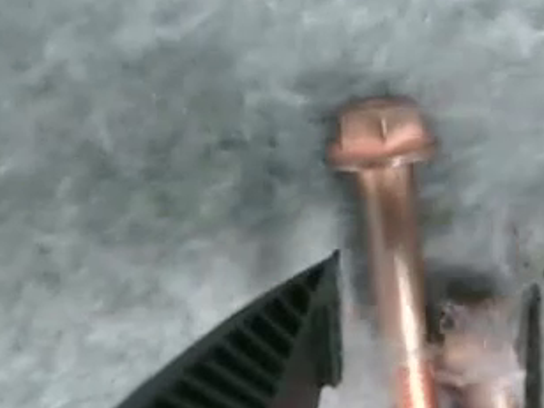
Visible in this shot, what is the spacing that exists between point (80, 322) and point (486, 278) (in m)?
0.08

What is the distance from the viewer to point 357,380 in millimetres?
153

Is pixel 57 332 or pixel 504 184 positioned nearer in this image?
pixel 504 184

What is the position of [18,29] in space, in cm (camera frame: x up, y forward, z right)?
(3.2, 15.1, -4.5)

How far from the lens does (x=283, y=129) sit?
14.5 cm

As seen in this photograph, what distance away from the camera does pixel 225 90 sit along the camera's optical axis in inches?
5.74

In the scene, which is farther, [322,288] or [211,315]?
[211,315]

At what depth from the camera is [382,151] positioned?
0.13 metres

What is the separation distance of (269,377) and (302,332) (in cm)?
1.1

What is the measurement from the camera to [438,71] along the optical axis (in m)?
0.14

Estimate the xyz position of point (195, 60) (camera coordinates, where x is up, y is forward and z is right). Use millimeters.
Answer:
(26, 146, -14)

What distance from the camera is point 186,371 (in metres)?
0.11

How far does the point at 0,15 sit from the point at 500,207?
0.318ft

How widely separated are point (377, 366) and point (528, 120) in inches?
2.13

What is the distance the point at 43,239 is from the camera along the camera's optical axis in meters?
0.16

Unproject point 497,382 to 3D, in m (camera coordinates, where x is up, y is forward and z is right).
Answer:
(-0.033, 0.143, 0.041)

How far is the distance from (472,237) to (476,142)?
0.058 feet

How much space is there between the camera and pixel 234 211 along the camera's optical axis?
0.491ft

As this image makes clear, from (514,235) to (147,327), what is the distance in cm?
7.1

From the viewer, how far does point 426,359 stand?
0.476 ft
